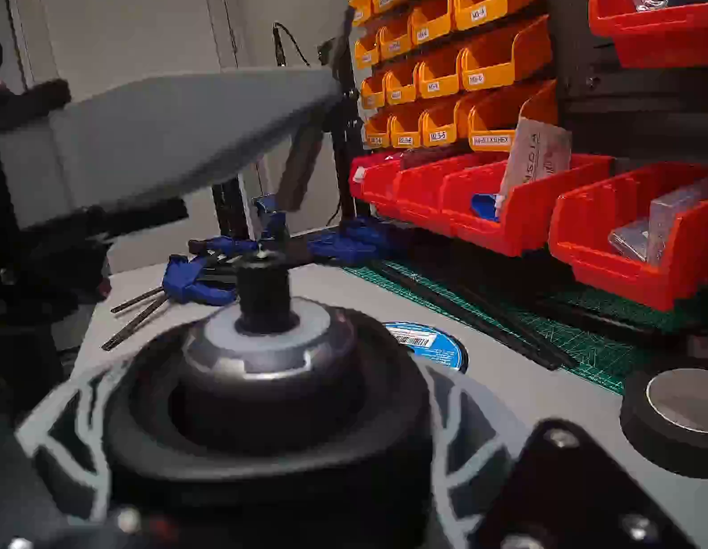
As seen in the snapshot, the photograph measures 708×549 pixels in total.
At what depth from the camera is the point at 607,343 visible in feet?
1.416

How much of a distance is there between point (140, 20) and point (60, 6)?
417 mm

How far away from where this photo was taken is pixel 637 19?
26.5cm

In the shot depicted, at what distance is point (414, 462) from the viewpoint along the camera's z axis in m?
0.079

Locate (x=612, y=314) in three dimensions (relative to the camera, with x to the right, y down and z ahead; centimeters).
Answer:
(27.7, 4.4, 48.0)

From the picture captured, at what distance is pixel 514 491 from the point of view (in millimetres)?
71

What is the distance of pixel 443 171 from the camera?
58.7cm

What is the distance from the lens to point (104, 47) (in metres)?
1.917

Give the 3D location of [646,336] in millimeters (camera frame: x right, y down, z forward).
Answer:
(273, 59, 411)

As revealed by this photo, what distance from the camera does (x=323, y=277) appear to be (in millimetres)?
687

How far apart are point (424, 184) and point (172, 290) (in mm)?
406

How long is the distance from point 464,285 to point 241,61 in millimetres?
2094

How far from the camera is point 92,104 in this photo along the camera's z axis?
0.279ft

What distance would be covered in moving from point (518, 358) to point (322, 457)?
0.395m

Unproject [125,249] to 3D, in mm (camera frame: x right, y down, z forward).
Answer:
(-1235, -123, 2212)

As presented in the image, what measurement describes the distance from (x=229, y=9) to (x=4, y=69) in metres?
1.228

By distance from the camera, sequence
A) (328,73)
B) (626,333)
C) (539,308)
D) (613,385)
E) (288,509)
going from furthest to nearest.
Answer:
(539,308) → (626,333) → (613,385) → (328,73) → (288,509)

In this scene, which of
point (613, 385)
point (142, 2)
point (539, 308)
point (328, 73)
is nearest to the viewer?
point (328, 73)

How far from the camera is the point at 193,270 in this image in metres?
0.670

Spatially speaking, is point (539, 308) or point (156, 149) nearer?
point (156, 149)

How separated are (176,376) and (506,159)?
1.851 feet

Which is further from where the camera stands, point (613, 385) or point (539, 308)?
point (539, 308)

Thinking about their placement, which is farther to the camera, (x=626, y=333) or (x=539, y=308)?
(x=539, y=308)
